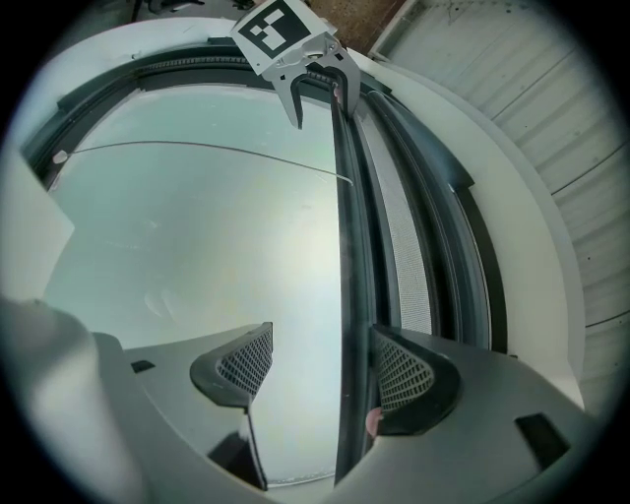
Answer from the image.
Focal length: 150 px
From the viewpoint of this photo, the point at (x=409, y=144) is 180 millimeters away.
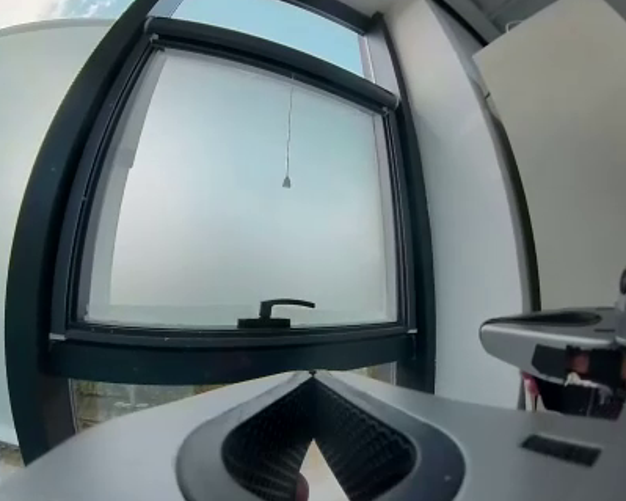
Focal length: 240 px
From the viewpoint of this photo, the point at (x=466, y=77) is 561 millimeters away.
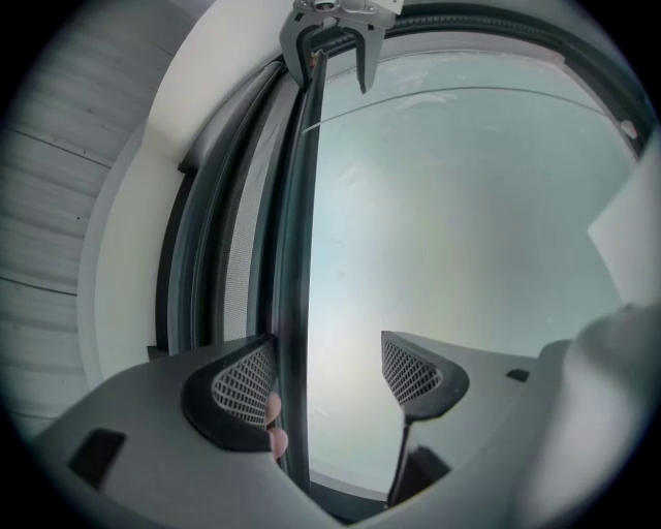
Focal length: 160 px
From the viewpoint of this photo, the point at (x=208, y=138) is 433 millimeters away.
